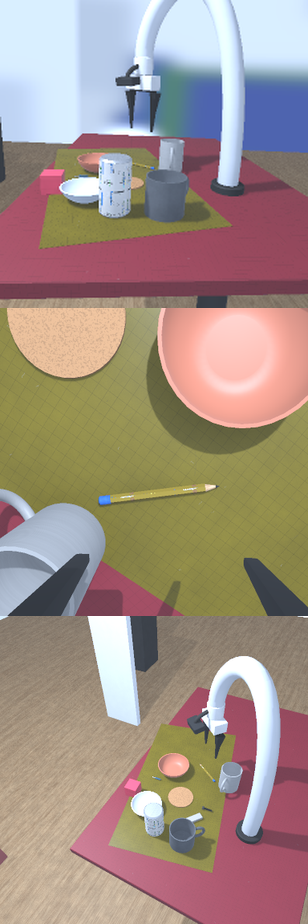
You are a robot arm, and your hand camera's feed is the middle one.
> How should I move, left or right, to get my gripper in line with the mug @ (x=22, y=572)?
Left, I think.
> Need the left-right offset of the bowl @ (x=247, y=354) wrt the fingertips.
My estimate is 2.6 inches right.
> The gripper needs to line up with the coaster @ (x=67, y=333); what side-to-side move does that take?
3.3 inches left, more or less.
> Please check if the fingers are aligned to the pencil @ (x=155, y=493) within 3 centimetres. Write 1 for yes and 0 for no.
1
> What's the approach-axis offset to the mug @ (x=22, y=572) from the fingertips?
Around 3.7 inches forward.
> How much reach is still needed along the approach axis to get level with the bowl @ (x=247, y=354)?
I'd say 4.6 inches.
